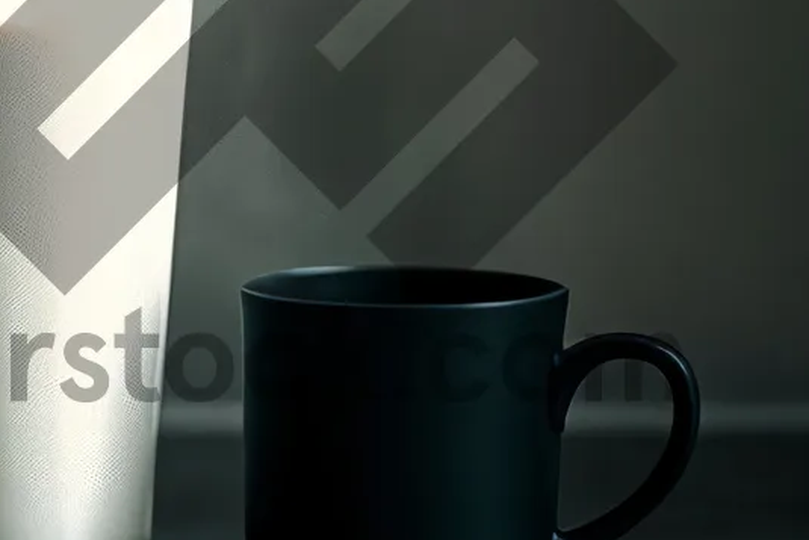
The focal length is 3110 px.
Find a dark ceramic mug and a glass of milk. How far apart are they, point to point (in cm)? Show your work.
Dark ceramic mug: pixel (424, 437), depth: about 72.2 cm
Glass of milk: pixel (29, 244), depth: about 73.4 cm
Difference across the image: about 10.2 cm
Depth difference = 73.4 - 72.2 = 1.2 cm
Distance = sqrt(difference across the image^2 + depth difference^2) = sqrt(10.2^2 + 1.2^2) = 10.3 cm
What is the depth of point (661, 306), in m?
0.956
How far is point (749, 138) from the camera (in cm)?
95.5
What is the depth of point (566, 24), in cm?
95.3
